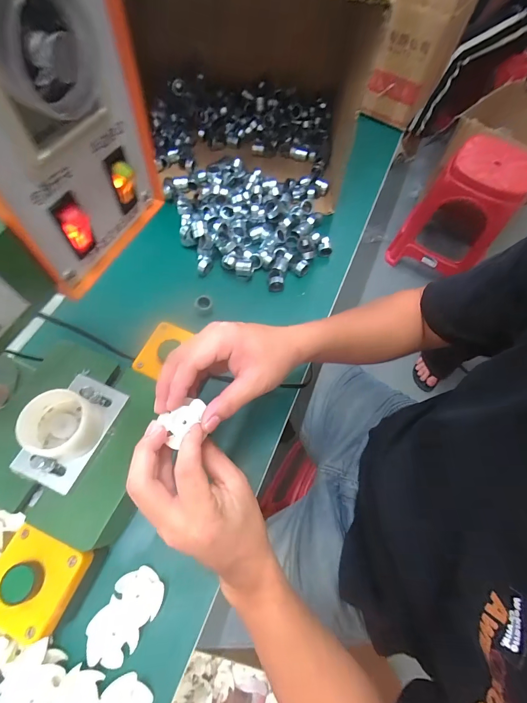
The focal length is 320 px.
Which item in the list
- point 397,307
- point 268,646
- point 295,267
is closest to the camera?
point 268,646

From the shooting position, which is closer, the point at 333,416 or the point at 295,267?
the point at 295,267

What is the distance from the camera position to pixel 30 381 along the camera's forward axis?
32.0 centimetres

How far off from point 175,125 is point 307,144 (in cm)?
24.5

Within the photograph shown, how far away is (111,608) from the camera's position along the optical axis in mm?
295

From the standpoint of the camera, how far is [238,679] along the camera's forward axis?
602 millimetres

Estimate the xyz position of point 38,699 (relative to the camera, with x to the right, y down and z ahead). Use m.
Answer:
(-0.180, 0.279, 0.256)

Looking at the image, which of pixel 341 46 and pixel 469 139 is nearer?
pixel 341 46

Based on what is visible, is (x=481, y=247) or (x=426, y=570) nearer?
(x=426, y=570)

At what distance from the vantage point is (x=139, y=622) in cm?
28.6

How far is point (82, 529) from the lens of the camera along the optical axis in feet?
0.919

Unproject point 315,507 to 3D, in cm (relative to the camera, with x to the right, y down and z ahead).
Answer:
(8.1, 24.3, 49.8)

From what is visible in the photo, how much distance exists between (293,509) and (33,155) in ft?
1.868

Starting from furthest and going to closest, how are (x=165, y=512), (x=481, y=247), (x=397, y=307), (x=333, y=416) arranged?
1. (x=481, y=247)
2. (x=333, y=416)
3. (x=397, y=307)
4. (x=165, y=512)

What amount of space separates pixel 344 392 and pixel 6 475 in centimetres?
48.3

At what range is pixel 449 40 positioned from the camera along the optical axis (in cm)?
57.5

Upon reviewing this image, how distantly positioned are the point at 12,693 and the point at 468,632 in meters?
0.360

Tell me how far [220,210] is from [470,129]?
1.405 m

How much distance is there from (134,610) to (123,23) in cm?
40.6

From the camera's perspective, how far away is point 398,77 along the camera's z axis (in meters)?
0.618

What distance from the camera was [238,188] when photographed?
0.513 m

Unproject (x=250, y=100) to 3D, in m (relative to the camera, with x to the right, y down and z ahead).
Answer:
(-0.024, -0.458, 0.583)

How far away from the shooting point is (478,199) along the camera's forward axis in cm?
113.1
